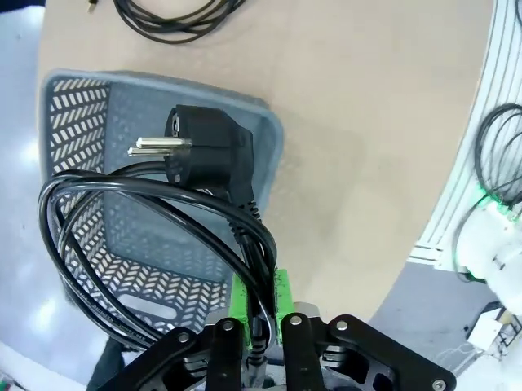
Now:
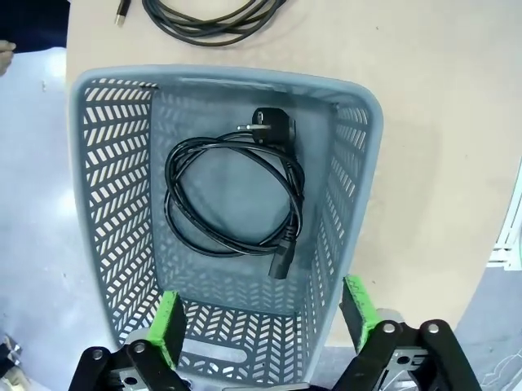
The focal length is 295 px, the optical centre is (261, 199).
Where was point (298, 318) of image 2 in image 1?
[224, 285]
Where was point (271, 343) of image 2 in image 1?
[198, 304]
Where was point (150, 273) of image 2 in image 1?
[100, 234]
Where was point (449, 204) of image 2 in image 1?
[368, 203]
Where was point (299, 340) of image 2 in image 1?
[222, 305]
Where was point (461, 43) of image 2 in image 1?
[402, 61]
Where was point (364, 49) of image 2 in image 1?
[304, 58]
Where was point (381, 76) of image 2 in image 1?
[315, 84]
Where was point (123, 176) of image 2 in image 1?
[81, 151]
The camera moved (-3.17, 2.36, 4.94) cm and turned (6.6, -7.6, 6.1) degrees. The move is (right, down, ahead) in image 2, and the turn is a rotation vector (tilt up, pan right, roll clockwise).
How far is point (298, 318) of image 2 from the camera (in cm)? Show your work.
Match in image 1: (224, 285)
Lens distortion: too large to triangulate
Depth by eye ≈ 36.6 cm
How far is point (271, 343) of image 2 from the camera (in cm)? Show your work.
Match in image 1: (198, 304)
Lens distortion: too large to triangulate
Depth by eye ≈ 33.5 cm
